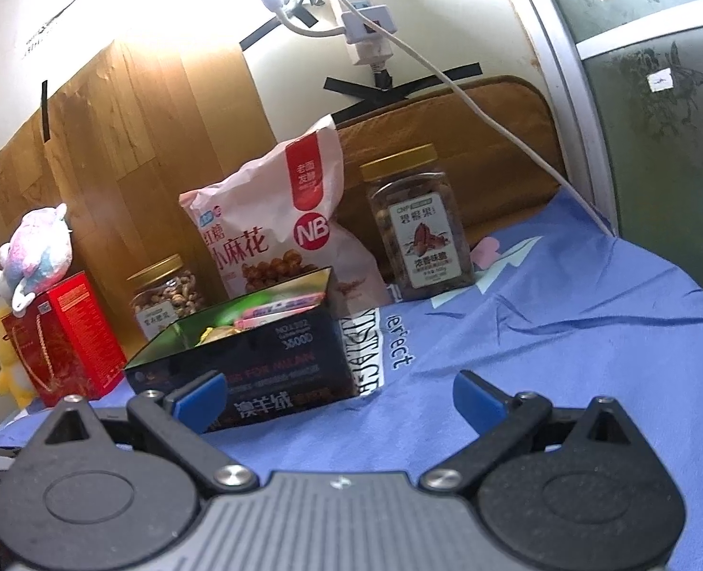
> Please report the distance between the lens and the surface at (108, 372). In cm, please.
49 centimeters
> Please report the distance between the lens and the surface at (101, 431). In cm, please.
6 centimeters
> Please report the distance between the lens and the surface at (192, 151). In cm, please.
46 centimeters
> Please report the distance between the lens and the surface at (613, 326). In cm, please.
21 centimeters
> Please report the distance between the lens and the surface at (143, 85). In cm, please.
41 centimeters
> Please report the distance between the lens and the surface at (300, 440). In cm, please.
24 centimeters
